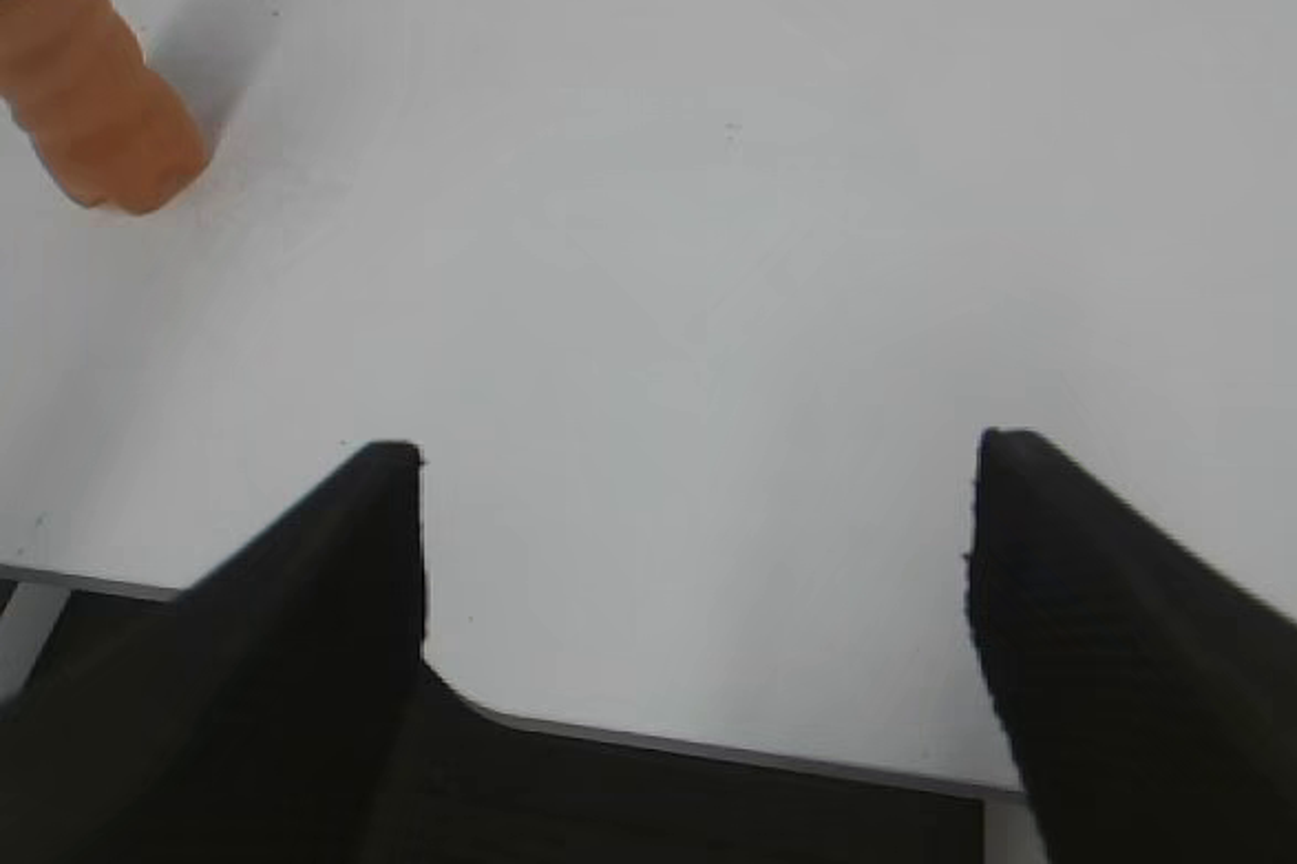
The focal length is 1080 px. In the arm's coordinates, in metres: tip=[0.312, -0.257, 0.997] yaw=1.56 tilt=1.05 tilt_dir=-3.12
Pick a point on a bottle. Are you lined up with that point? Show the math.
Bottle: at (116, 135)
Where the gripper would land if it went straight down: (739, 862)
Error right in the picture ≈ -0.234 m
Error up in the picture ≈ 0.251 m
Picture right, in the arm's axes = (cos(yaw), sin(yaw)) = (cos(1.56), sin(1.56)) = (0.011, 1.000)
Picture up, in the arm's axes = (-sin(yaw), cos(yaw)) = (-1.000, 0.011)
Move = error right × picture right + error up × picture up = -0.234 × (0.011, 1.000) + 0.251 × (-1.000, 0.011) = (-0.254, -0.231) m
Goal = tip + move = (0.312, -0.257) + (-0.254, -0.231) = (0.058, -0.488) m
Distance to move = √((-0.254)² + (-0.231)²) = 0.343 m
Lined up (within 0.02 m)? 0.343 ≥ 0.02, so no
